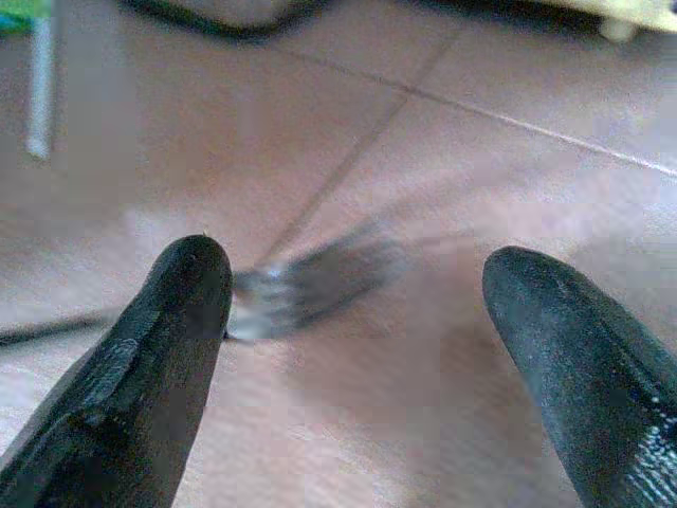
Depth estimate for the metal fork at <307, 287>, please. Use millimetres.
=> roughly 134 mm
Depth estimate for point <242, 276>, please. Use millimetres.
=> roughly 135 mm
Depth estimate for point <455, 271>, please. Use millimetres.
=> roughly 141 mm
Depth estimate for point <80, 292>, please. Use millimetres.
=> roughly 129 mm
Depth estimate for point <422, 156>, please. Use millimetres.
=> roughly 180 mm
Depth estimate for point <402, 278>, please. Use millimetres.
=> roughly 137 mm
